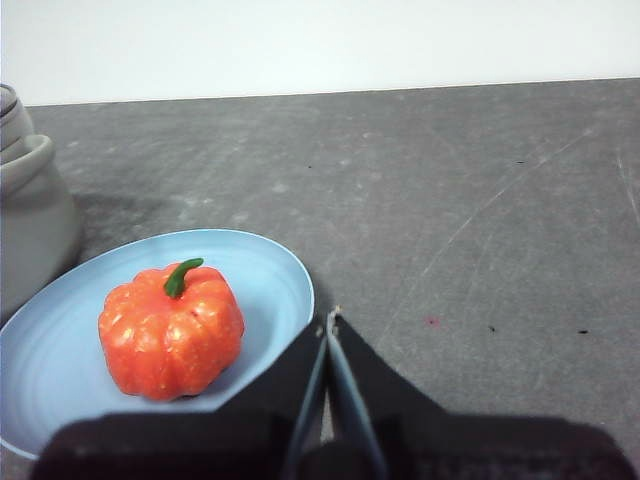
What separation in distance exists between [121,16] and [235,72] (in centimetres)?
20.1

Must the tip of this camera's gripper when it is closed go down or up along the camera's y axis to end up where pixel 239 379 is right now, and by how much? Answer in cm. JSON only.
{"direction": "down", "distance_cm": 5.7}

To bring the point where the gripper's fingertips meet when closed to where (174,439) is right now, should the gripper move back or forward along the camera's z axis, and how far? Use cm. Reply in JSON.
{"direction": "back", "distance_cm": 8.1}

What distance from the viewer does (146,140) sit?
635 mm

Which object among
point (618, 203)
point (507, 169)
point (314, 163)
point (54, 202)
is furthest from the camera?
point (314, 163)

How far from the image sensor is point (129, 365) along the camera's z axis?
23.0 centimetres

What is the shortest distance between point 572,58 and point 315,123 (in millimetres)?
389

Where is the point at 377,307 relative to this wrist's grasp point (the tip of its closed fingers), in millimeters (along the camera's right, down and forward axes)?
(34, 22, 176)

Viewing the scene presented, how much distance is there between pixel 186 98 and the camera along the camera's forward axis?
0.793m

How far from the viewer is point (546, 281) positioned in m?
0.314

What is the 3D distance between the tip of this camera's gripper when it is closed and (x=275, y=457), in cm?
7.5

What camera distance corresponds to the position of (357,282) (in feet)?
1.098

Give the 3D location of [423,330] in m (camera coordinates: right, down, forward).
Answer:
(0.061, 0.059, 0.289)

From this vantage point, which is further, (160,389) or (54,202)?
(54,202)

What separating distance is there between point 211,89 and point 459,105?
0.421 m

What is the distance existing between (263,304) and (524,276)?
186 millimetres

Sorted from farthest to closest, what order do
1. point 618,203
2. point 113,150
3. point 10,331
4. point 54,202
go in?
1. point 113,150
2. point 618,203
3. point 54,202
4. point 10,331

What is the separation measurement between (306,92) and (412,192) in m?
0.396

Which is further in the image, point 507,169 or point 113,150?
point 113,150

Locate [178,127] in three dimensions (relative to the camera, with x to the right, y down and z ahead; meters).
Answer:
(-0.221, -0.164, 0.668)

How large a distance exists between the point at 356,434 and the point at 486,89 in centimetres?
68.5

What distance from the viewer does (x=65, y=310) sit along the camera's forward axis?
1.063 ft

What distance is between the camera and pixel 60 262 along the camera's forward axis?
13.19 inches

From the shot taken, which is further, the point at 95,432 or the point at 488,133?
the point at 488,133

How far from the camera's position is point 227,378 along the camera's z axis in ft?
0.880

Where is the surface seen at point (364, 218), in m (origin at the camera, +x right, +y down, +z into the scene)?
(0.033, -0.018, 0.407)

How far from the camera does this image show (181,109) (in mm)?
741
